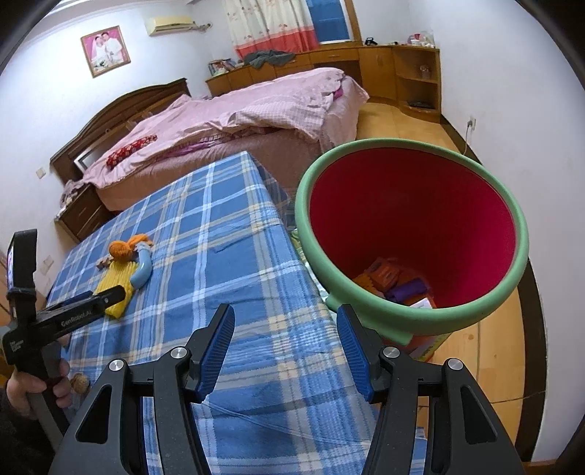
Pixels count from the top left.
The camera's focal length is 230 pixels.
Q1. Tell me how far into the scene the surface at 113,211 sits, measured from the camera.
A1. Somewhere near 147.5 cm.

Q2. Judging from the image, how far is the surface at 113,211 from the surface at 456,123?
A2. 287.8 cm

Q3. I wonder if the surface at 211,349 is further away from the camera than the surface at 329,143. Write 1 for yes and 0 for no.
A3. 0

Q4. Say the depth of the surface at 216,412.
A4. Somewhere near 12.1 cm.

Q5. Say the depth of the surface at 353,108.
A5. It's 136.5 cm away.

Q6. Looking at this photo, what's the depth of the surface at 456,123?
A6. It's roughly 117.6 cm from the lens.

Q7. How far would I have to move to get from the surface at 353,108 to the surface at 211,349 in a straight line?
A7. Around 175.3 cm, point to point.

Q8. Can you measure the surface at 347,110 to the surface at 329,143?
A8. Roughly 55.0 cm.

